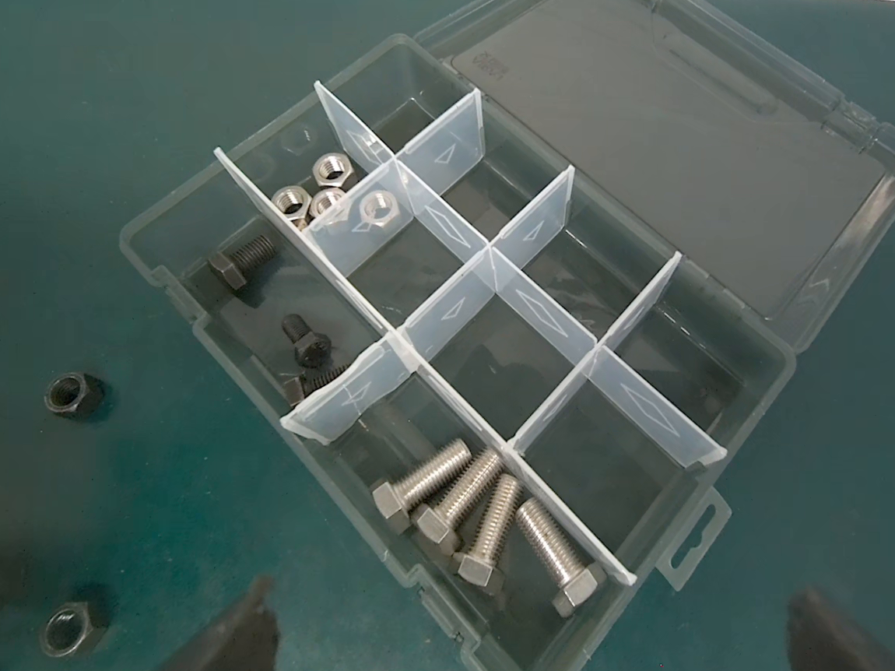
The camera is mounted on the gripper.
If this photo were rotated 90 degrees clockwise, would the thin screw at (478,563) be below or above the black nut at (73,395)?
Below
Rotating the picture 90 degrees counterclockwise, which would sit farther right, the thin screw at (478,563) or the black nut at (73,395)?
The thin screw
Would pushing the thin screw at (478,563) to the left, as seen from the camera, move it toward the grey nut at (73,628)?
Yes
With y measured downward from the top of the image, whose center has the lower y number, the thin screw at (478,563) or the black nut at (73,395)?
The black nut
